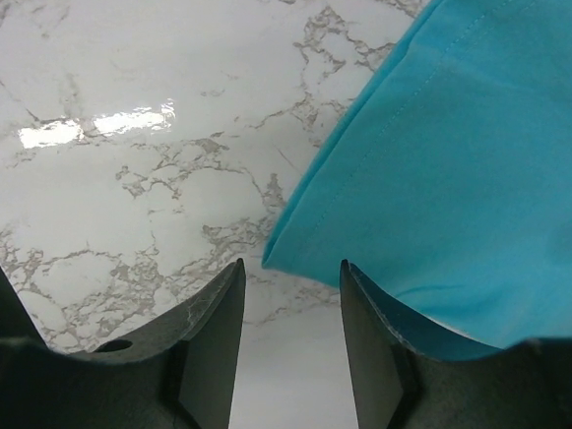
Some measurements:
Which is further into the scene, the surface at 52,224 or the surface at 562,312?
surface at 562,312

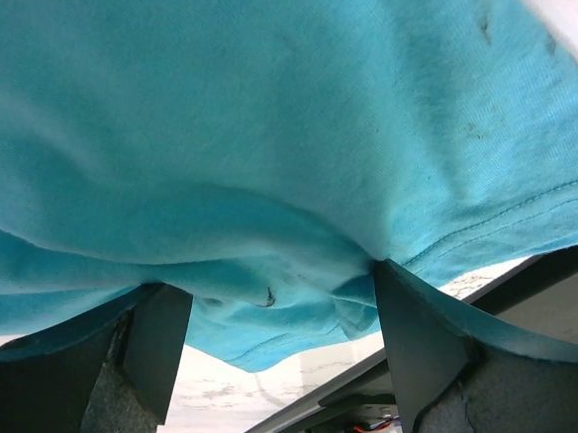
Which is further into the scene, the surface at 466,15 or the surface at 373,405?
surface at 373,405

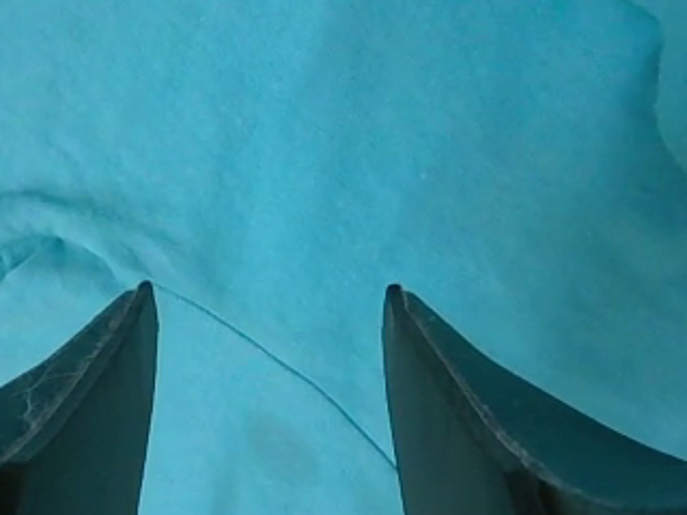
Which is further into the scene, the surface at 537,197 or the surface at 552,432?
surface at 537,197

